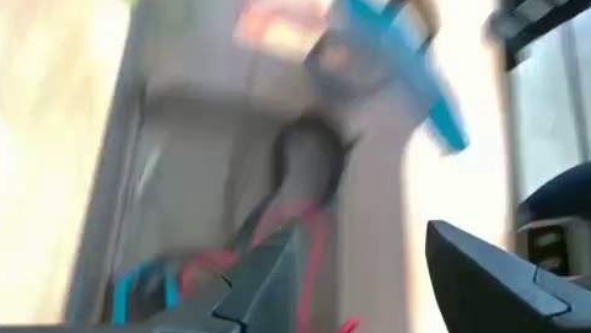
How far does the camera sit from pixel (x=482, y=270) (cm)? The depth is 7.3cm.
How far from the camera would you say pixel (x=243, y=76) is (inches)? The depth is 10.1in.
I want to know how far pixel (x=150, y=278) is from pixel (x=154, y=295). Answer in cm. It's about 0.8cm.
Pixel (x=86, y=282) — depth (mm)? It's roughly 186mm from the lens.
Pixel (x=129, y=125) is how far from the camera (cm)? Pixel (x=129, y=125) sits about 21.7cm away.
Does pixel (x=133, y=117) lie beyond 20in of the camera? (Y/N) N
